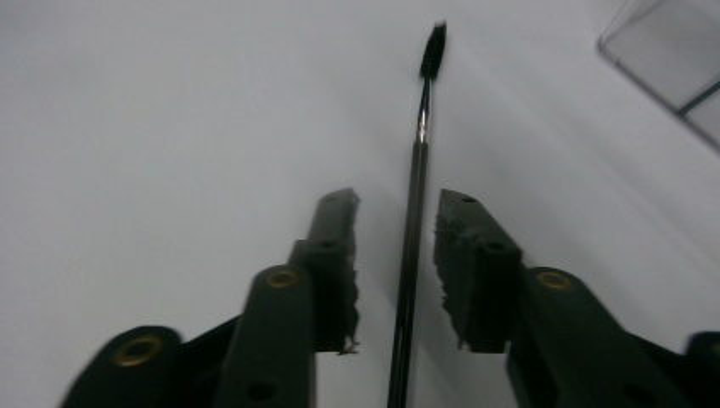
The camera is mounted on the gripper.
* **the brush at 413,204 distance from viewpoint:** 0.14 m
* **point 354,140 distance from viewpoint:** 0.15 m
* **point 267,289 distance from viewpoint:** 0.07 m
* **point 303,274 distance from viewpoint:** 0.07 m
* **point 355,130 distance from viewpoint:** 0.15 m
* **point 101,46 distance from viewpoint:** 0.17 m
